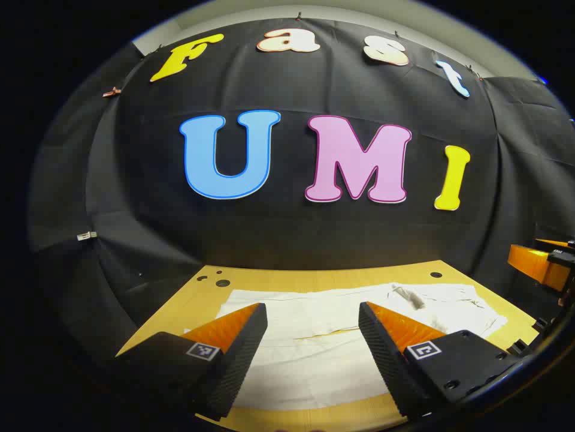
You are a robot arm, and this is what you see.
<question>Determine the distance from point (335, 91) to the wooden table located at (299, 281). Report lengths in cm. Just the number.</question>
<answer>75.8</answer>
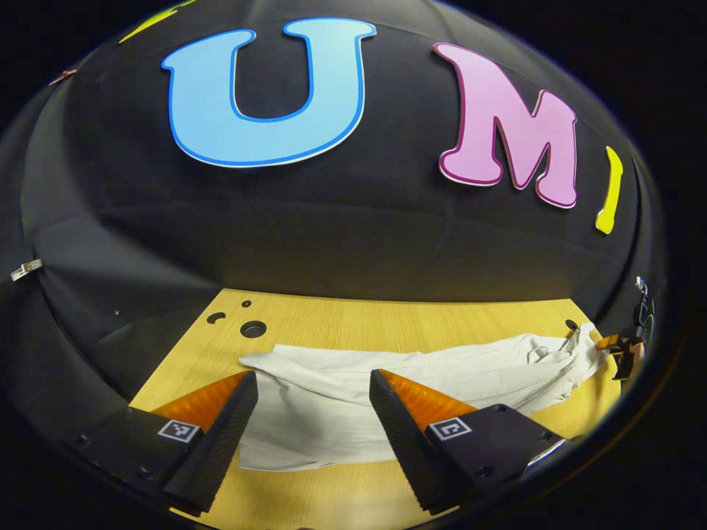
<question>Determine the distance from the pale wooden table located at (401, 324) to point (296, 315). Report lengths in cm. Just the number.</question>
<answer>23.1</answer>
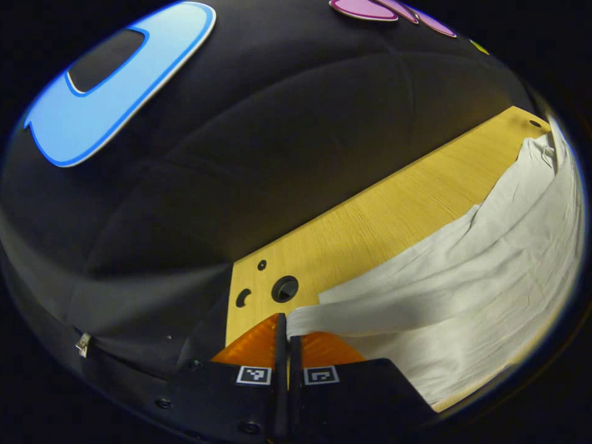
<question>Determine the distance from the wooden table located at (387, 216) to the black booth wall located at (234, 154). Report lengths in cm. Just the number.</question>
<answer>25.6</answer>
